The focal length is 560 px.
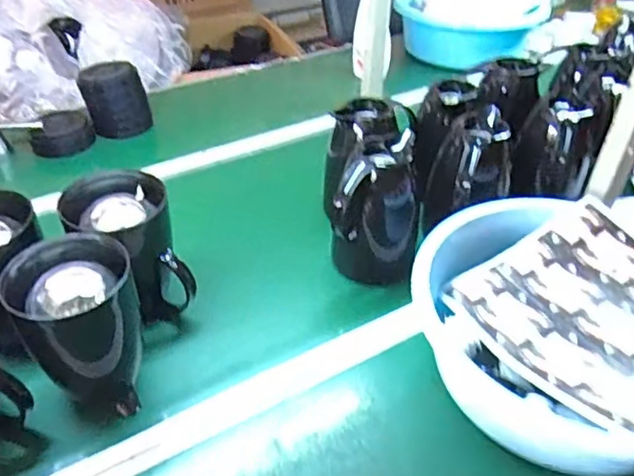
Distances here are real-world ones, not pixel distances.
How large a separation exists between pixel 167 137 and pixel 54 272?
76.9 cm

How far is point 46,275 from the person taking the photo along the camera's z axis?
0.60 m

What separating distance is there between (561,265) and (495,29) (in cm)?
92.6

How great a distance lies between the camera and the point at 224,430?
25.66 inches

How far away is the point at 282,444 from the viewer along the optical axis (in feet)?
2.10

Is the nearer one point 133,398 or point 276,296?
point 133,398

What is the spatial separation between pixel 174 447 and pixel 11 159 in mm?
780

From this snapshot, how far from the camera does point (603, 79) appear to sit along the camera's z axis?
100.5cm

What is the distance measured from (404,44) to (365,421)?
1192 mm

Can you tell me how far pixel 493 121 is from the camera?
85.9 cm

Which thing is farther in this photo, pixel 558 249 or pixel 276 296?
pixel 276 296

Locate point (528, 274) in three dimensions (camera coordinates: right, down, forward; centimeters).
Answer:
(27.6, 4.8, 73.7)

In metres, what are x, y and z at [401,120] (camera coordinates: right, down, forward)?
(0.144, -0.200, 0.956)

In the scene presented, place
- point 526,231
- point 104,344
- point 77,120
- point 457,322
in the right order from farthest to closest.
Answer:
point 77,120, point 526,231, point 457,322, point 104,344

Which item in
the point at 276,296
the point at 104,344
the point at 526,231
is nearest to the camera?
the point at 104,344

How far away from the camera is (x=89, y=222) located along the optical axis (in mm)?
694

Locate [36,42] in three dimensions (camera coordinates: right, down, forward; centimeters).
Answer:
(-87.8, -61.0, 173.1)

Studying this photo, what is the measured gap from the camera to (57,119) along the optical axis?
1.12 metres

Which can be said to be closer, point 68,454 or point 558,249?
point 68,454

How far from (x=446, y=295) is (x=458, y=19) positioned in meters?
1.04

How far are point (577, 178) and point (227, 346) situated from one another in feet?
2.05

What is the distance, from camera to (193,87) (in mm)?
1351

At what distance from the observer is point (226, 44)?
2.22m
